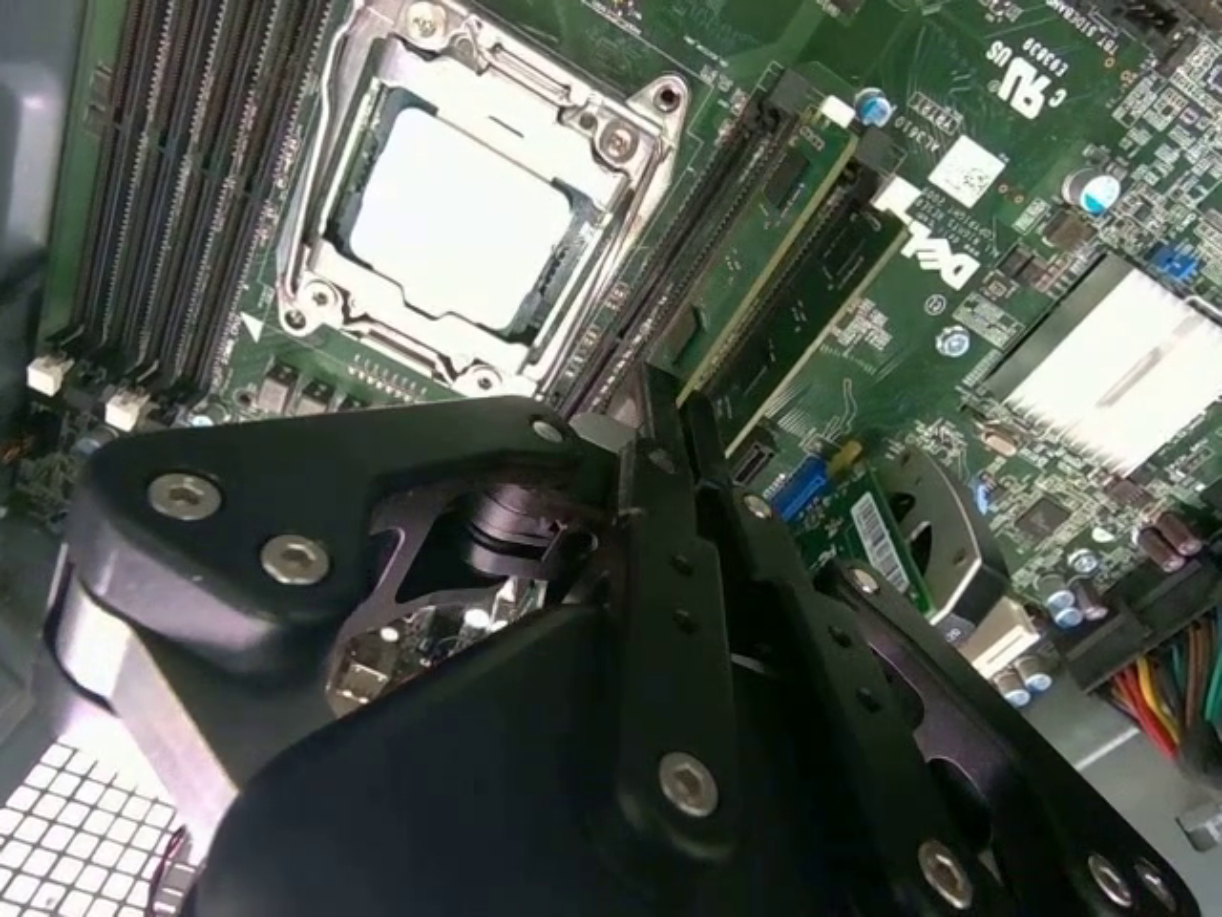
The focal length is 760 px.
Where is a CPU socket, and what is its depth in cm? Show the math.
Location: (478, 195)
Endpoints: (418, 371), (525, 44)
Apparent span = sqrt((525 - 418)^2 + (371 - 44)^2) = 344 px
Actual span: about 8.3 cm
Depth = focal length * actual span / apparent span = 760 * 8.3 / 344 = 18.3 cm
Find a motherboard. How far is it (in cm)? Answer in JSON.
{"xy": [902, 228], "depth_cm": 14.8}
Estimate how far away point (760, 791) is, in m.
0.074
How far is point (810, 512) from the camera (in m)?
0.204
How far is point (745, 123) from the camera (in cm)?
16.7
